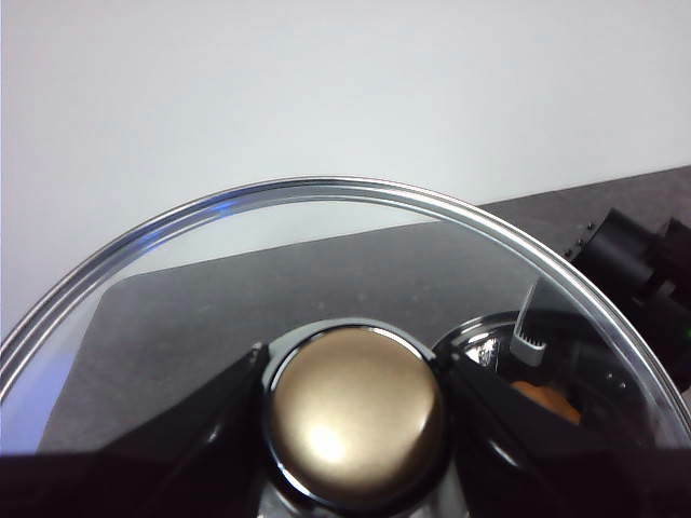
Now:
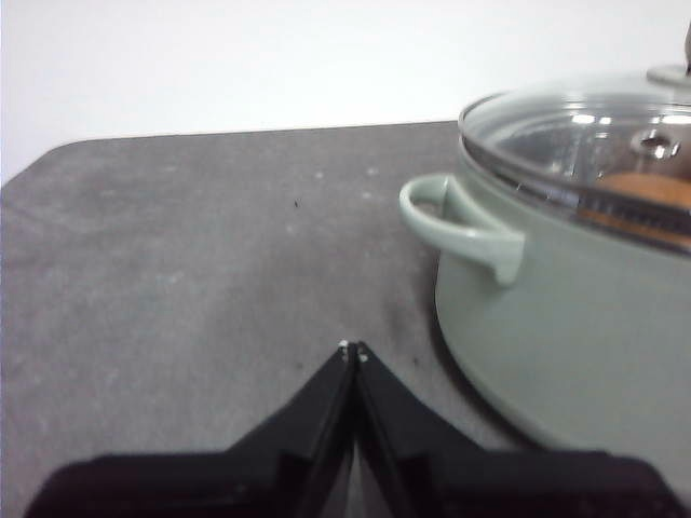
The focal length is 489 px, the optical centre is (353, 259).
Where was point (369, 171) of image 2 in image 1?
[360, 297]
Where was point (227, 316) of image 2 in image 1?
hidden
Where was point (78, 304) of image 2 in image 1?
hidden
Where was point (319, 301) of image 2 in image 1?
hidden
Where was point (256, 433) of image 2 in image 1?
on the gripper
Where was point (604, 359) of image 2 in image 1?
out of view
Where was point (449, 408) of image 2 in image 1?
out of view
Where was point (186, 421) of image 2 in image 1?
out of view
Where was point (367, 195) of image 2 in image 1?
hidden
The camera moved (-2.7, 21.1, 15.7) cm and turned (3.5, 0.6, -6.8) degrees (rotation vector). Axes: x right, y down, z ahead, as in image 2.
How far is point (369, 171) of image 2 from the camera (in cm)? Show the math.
Match in image 1: (360, 297)
Lens distortion: small
Without the rotation = (360, 297) rotated by (-3.5, -0.6, 6.8) degrees = (349, 327)
Parallax in y = 327 - 171 = 156 px
Pixels from centre = 327 - 259 = 68 px
Depth = (focal length · move down - pixels from centre · move ahead) / parallax = (489 · 21.1 - 68 · 15.7) / 156 = (10317.9 - 1067.6) / 156 = 9250.3 / 156 = 59.3 cm
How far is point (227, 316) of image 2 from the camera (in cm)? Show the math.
Match in image 1: hidden, so can't triangulate
Depth ≈ 35.4 cm
